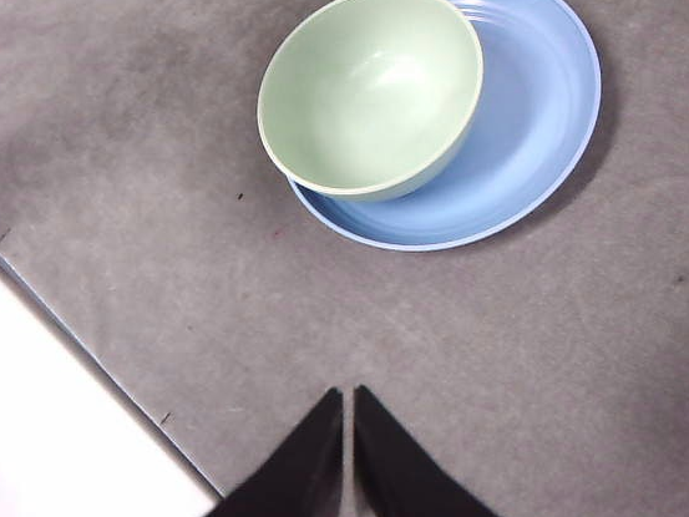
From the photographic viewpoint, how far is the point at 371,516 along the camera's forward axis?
0.098 m

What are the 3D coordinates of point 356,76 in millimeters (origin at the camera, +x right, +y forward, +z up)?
(8, 383, 123)

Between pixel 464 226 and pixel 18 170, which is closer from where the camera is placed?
pixel 464 226

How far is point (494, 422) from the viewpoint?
302 mm

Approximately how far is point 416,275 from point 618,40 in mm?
195

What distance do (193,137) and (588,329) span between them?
0.307 meters

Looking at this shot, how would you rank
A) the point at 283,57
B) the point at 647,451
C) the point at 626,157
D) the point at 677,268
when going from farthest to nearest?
the point at 283,57 > the point at 626,157 > the point at 677,268 > the point at 647,451

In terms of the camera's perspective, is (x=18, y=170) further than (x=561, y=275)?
Yes

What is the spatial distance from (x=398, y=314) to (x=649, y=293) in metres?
0.137

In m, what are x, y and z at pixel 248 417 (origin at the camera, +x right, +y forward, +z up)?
(-0.059, 0.345, -0.099)

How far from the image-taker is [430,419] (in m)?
0.313

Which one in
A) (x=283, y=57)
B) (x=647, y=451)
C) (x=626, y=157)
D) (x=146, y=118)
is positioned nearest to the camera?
(x=647, y=451)

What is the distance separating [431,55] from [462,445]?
238mm

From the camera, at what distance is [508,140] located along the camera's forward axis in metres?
0.354

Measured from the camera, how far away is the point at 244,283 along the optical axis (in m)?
0.377

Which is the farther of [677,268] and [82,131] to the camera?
[82,131]

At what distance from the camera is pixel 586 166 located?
1.098 ft

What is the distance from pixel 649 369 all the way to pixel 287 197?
0.796 feet

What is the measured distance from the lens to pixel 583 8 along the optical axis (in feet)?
1.221

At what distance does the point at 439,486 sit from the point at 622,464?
24.4 centimetres

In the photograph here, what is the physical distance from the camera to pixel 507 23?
37.7 cm

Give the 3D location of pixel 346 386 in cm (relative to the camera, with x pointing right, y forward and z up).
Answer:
(0.1, 33.3, -7.7)

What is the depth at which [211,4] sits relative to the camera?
18.58 inches
